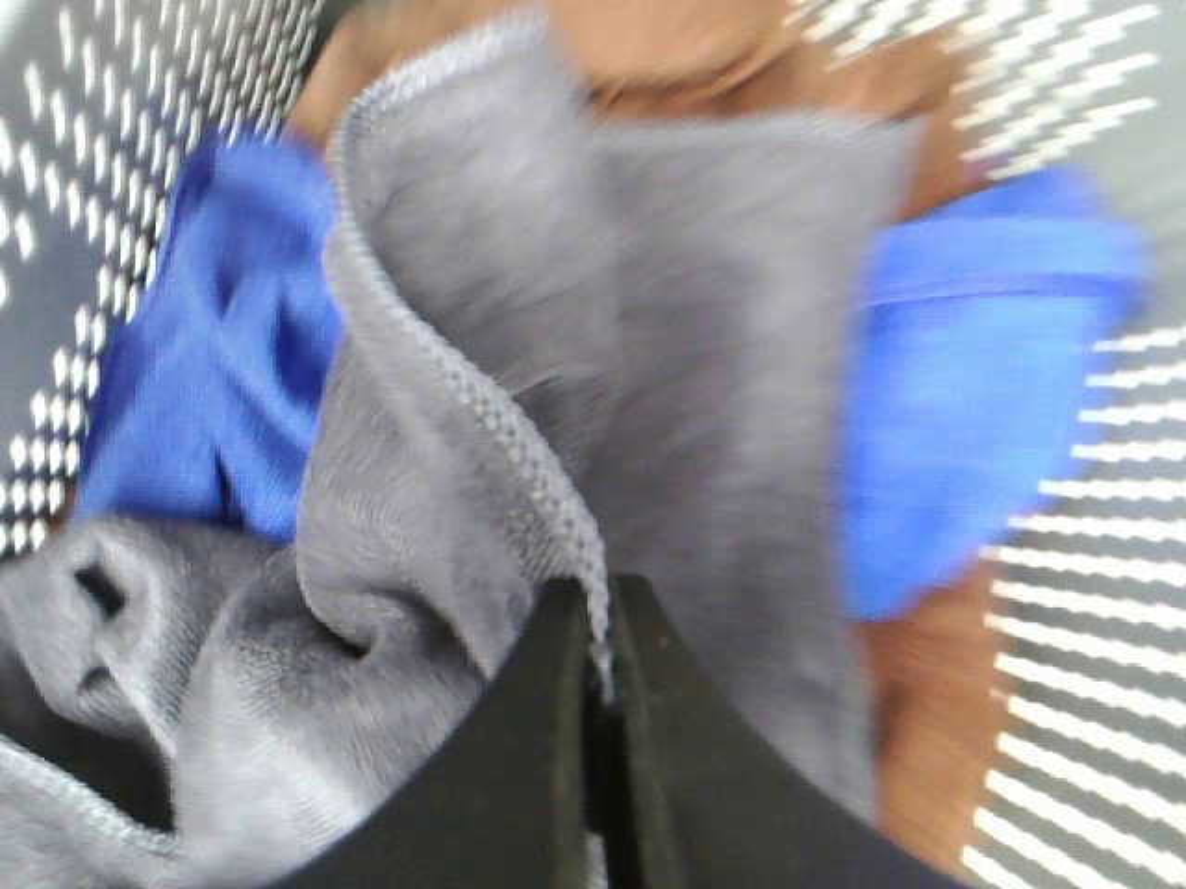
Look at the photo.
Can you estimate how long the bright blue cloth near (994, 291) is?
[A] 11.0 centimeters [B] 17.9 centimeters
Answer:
A
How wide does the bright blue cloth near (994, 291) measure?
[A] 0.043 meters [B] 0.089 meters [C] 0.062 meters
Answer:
C
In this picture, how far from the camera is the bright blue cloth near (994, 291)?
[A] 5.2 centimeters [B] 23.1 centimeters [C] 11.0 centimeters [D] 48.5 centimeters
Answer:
B
